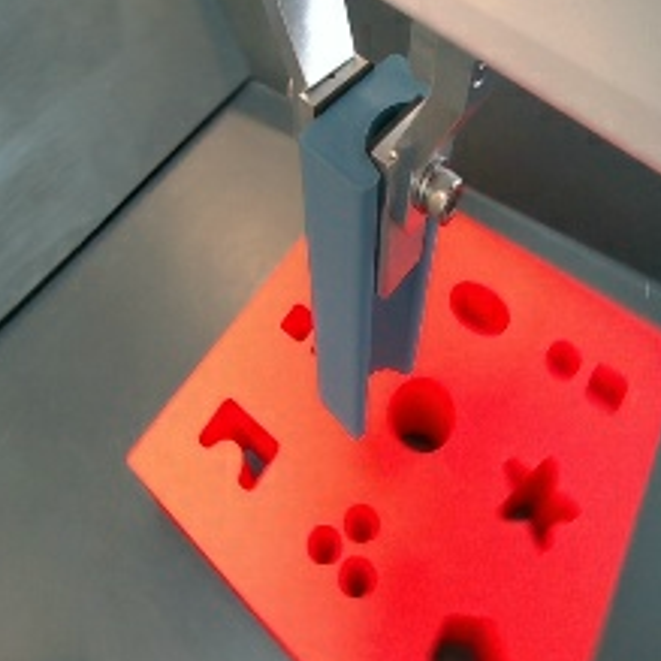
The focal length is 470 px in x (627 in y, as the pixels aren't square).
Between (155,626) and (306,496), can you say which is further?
(155,626)

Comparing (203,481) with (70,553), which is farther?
(70,553)

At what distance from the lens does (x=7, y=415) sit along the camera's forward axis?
1.106 ft

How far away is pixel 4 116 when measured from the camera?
1.246 feet

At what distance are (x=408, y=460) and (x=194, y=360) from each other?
0.176 metres

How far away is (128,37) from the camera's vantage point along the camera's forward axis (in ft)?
1.428

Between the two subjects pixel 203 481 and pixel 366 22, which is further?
pixel 366 22

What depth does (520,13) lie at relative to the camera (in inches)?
2.63

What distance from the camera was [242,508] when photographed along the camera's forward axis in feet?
0.793

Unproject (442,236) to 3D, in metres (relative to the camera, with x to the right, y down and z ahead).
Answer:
(0.075, -0.047, 0.315)

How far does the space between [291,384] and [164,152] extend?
267mm

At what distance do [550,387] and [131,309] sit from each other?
305mm

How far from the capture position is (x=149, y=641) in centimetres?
26.2

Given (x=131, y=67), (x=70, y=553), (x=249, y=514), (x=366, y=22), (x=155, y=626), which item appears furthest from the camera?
(x=131, y=67)

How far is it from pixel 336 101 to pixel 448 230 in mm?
205

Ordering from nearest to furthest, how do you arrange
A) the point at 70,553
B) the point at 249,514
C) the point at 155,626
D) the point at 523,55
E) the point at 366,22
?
1. the point at 523,55
2. the point at 249,514
3. the point at 155,626
4. the point at 70,553
5. the point at 366,22

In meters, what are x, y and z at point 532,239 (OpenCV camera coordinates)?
(0.163, -0.055, 0.375)

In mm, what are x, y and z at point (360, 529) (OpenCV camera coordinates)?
(16, 78, 244)

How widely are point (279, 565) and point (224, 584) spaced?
2.53 inches

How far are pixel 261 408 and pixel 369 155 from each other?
17.0cm

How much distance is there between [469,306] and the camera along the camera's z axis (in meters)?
0.307

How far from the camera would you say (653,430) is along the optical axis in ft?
0.796

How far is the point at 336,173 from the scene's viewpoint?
4.60 inches
